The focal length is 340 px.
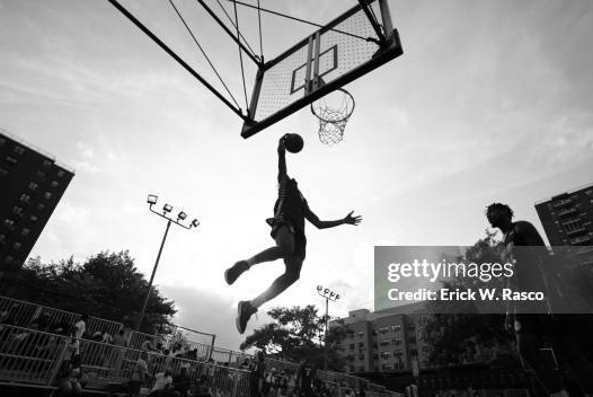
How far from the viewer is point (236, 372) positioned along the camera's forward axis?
1068 cm

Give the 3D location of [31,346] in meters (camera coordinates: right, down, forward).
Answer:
(-5.60, 3.14, 7.39)

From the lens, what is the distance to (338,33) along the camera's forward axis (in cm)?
591

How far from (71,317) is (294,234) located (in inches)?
474

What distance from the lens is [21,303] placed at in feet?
33.7

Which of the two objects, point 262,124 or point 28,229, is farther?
point 28,229

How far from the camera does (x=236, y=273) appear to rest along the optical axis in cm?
332

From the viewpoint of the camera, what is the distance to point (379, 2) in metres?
5.37

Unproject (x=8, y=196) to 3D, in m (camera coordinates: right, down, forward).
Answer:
(-47.91, -0.30, 58.67)

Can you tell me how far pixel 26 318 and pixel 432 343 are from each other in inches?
1133

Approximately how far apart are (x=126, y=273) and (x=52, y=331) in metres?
33.7

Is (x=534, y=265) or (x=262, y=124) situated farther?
(x=262, y=124)

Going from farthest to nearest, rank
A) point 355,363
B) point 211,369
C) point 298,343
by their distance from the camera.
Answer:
point 355,363
point 298,343
point 211,369

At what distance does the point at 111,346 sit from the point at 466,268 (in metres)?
26.5

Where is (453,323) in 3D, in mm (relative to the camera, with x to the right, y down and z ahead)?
(12880, 10152, 26789)

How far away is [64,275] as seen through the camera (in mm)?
38452

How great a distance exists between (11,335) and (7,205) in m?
66.1

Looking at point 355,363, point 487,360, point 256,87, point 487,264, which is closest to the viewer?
point 256,87

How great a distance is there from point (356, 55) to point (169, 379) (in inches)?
336

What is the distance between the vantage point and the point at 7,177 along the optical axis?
59.3 meters

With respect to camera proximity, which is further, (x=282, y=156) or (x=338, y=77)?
(x=338, y=77)

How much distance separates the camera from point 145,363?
9.56m

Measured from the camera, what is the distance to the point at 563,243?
60.9 metres
